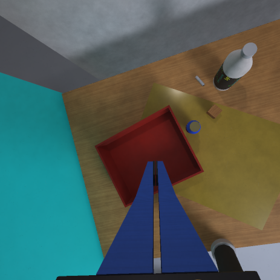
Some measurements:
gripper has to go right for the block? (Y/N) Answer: Y
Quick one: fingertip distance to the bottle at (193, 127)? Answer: 30.9 centimeters
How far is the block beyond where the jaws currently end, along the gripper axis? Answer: 38.2 centimeters
